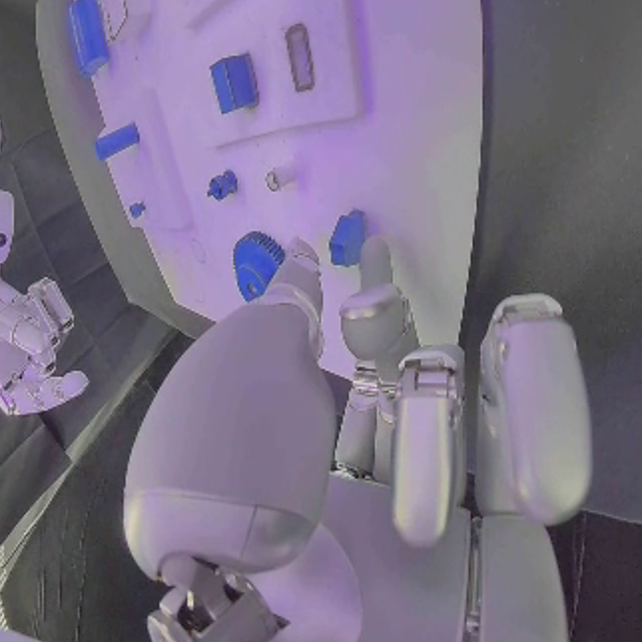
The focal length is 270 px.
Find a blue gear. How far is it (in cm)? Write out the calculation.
Location: (258, 258)
Edges: (239, 286), (268, 236)
Apparent size = sqrt((268 - 239)**2 + (286 - 236)**2) = 58 px
Physical size ~ 4.3 cm
Depth = focal length * physical size / apparent size = 270 * 4.3 / 58 = 20.0 cm
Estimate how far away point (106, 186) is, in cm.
33.8
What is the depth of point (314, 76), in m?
0.10
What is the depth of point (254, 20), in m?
0.10
